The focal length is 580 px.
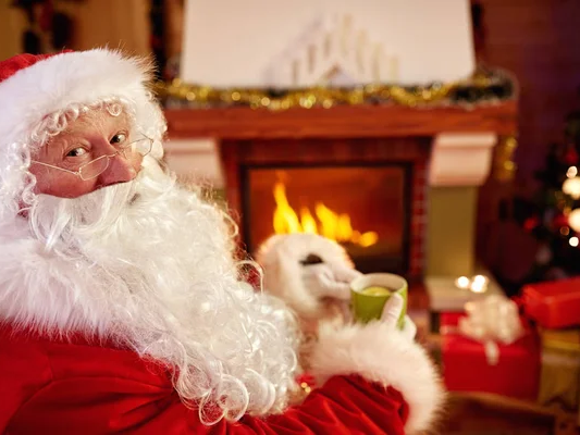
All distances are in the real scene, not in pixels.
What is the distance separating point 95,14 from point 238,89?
39.8 inches

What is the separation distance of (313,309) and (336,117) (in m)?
1.20

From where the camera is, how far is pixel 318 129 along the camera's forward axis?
7.52ft

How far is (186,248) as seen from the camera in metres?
1.02

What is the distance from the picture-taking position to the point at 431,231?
2.53 meters

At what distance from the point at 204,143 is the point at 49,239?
1.53m

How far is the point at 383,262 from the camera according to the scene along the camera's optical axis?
2.64 metres

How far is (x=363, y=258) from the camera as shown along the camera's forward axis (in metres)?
2.66

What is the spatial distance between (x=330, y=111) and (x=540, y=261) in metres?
1.14

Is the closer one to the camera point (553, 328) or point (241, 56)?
point (553, 328)

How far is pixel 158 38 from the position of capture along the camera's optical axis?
265cm

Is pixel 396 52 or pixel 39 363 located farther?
pixel 396 52

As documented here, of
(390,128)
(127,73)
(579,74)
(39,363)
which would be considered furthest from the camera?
(579,74)

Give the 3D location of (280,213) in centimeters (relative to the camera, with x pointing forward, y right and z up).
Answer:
(263, -4, 2)

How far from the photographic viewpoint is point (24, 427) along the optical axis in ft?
2.53

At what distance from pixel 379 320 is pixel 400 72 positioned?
4.80 feet

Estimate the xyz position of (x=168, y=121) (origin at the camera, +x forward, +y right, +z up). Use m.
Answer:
(2.28, -0.48, 0.38)

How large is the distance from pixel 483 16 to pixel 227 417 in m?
2.35

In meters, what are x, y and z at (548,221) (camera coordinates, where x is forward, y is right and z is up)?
(2.53, 1.12, -0.02)

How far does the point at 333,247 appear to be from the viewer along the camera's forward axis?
1295 millimetres

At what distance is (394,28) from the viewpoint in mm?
2316

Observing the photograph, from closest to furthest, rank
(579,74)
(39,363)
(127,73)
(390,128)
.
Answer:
(39,363) < (127,73) < (390,128) < (579,74)
